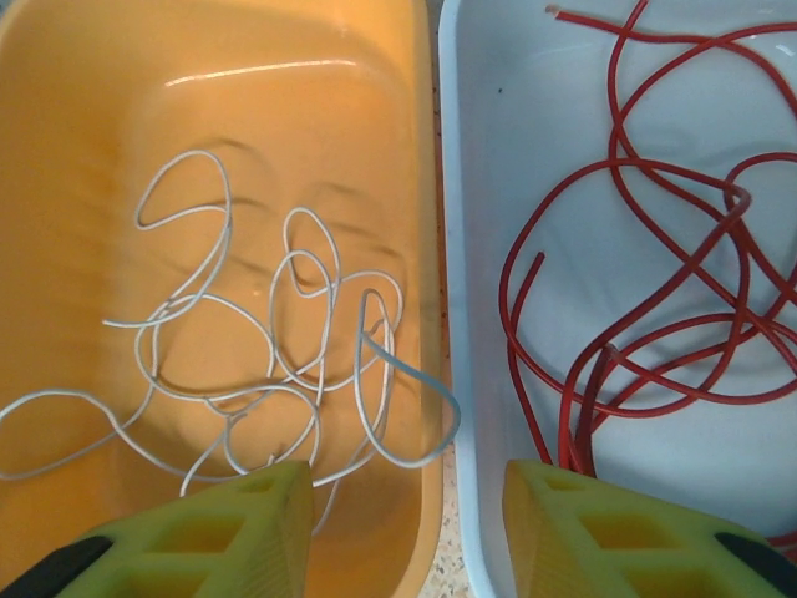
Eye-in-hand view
Input: To get the white oblong plastic tray at (521,74) centred in the shot as soon as possible, should the camera turn left or right?
Output: Right
Input: Does the part of the white oblong plastic tray at (521,74) lie within pixel columns 0 to width / 2?
Output: No
